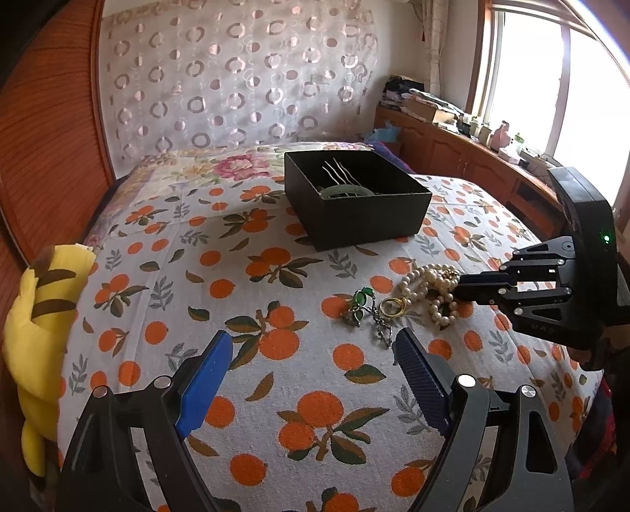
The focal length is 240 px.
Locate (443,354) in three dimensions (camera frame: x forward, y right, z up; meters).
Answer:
(0.159, 0.100, -0.066)

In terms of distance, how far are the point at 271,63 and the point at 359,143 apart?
1.042m

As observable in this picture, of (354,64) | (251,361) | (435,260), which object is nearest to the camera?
(251,361)

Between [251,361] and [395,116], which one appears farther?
[395,116]

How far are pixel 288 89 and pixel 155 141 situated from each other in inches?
47.12

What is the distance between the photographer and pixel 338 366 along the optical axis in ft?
0.497

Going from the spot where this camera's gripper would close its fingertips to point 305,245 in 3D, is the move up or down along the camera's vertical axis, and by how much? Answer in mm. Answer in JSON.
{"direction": "up", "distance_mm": 57}

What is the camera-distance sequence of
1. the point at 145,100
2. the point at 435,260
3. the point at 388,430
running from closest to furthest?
the point at 388,430 → the point at 435,260 → the point at 145,100

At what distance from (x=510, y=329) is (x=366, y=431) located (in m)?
0.174

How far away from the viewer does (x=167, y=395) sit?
0.197ft

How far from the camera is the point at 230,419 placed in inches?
4.67

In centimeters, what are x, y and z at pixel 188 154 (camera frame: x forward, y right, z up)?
(109.1, -68.7, 61.9)

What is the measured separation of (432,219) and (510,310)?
18.4 cm

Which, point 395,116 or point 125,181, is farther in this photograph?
point 395,116

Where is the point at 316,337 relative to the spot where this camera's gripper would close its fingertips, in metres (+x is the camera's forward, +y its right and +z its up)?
(0.036, 0.001, -0.014)

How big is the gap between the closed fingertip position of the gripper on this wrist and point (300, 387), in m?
0.042

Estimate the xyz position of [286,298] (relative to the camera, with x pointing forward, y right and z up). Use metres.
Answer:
(0.189, -0.022, -0.024)

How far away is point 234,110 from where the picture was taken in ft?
5.209

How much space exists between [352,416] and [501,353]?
14.6 centimetres

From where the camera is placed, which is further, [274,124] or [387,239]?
[274,124]

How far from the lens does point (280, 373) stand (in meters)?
0.145

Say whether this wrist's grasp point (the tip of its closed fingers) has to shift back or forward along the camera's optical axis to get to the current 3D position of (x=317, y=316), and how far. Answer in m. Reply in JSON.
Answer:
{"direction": "forward", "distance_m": 0.049}

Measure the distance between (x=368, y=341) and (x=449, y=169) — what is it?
65.60 inches

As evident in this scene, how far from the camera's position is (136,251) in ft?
0.698

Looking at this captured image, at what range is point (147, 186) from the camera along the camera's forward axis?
0.793m

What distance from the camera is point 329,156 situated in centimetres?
29.2

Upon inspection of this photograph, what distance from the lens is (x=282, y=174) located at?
3.232 feet
